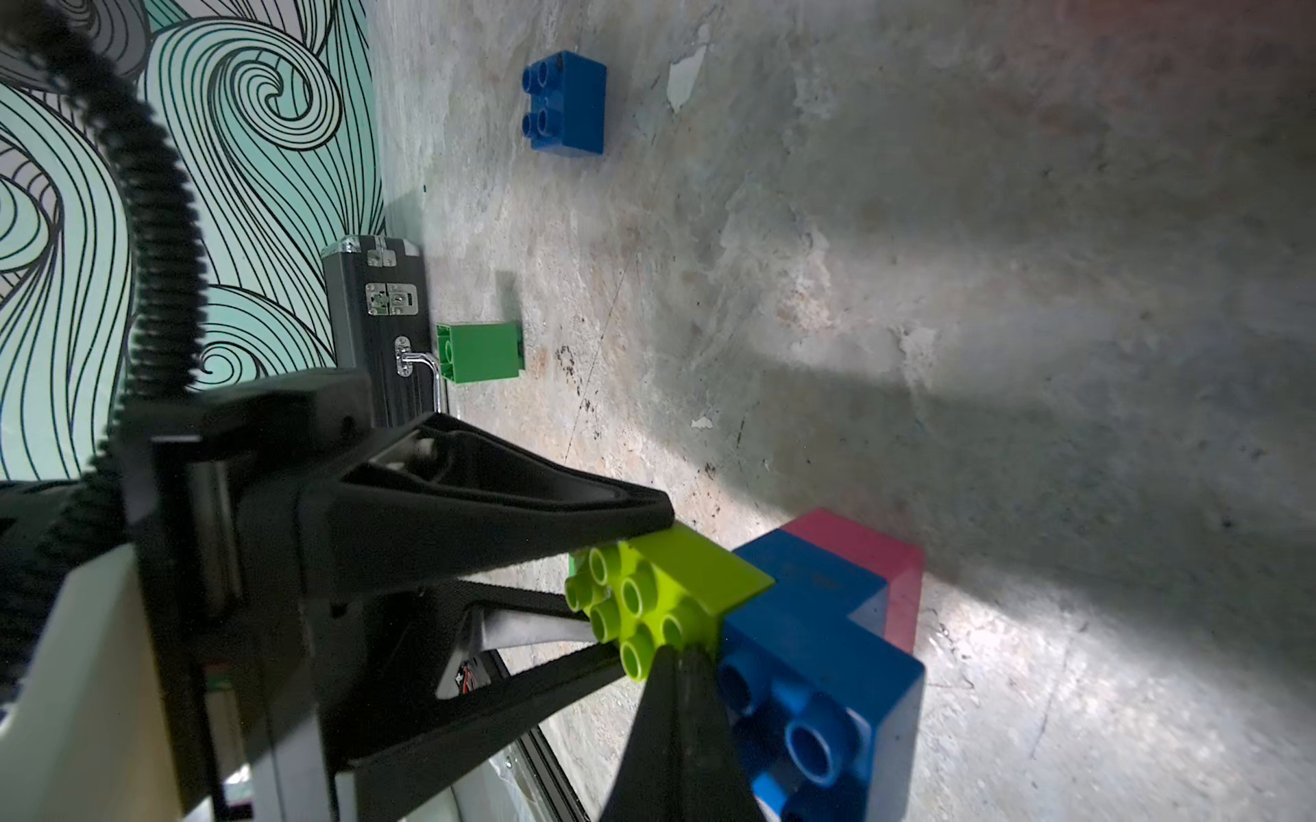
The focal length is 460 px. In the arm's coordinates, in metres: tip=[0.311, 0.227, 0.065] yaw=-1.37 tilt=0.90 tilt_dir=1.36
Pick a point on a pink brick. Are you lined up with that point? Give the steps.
Pink brick: pixel (898, 563)
Spot straight below the gripper: (839, 570)
Error right in the picture ≈ 0.021 m
Error up in the picture ≈ 0.013 m
Picture right, in the arm's axes = (cos(yaw), sin(yaw)) = (cos(-1.37), sin(-1.37)) = (0.199, -0.980)
Picture up, in the arm's axes = (-sin(yaw), cos(yaw)) = (0.980, 0.199)
Move = error right * picture right + error up * picture up = 0.021 * (0.199, -0.980) + 0.013 * (0.980, 0.199) = (0.017, -0.018) m
Goal = tip + move = (0.311, 0.227) + (0.017, -0.018) = (0.328, 0.209) m
Length of the move = sqrt(0.017^2 + (-0.018)^2) = 0.025 m
Lined up (within 0.02 m)? 0.025 >= 0.02, so no
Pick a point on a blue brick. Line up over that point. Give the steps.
Blue brick: pixel (564, 83)
Spot straight below the gripper: (839, 570)
Error right in the picture ≈ -0.119 m
Error up in the picture ≈ 0.158 m
Picture right, in the arm's axes = (cos(yaw), sin(yaw)) = (cos(-1.37), sin(-1.37)) = (0.199, -0.980)
Picture up, in the arm's axes = (-sin(yaw), cos(yaw)) = (0.980, 0.199)
Move = error right * picture right + error up * picture up = -0.119 * (0.199, -0.980) + 0.158 * (0.980, 0.199) = (0.131, 0.148) m
Goal = tip + move = (0.311, 0.227) + (0.131, 0.148) = (0.442, 0.375) m
Length of the move = sqrt(0.131^2 + 0.148^2) = 0.198 m
Lined up before moving (within 0.02 m)? 0.198 >= 0.02, so no
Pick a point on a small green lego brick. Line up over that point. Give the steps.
Small green lego brick: pixel (482, 349)
Spot straight below the gripper: (839, 570)
Error right in the picture ≈ -0.227 m
Error up in the picture ≈ 0.054 m
Picture right, in the arm's axes = (cos(yaw), sin(yaw)) = (cos(-1.37), sin(-1.37)) = (0.199, -0.980)
Picture up, in the arm's axes = (-sin(yaw), cos(yaw)) = (0.980, 0.199)
Move = error right * picture right + error up * picture up = -0.227 * (0.199, -0.980) + 0.054 * (0.980, 0.199) = (0.008, 0.233) m
Goal = tip + move = (0.311, 0.227) + (0.008, 0.233) = (0.319, 0.460) m
Length of the move = sqrt(0.008^2 + 0.233^2) = 0.233 m
Lined up before moving (within 0.02 m)? 0.233 >= 0.02, so no
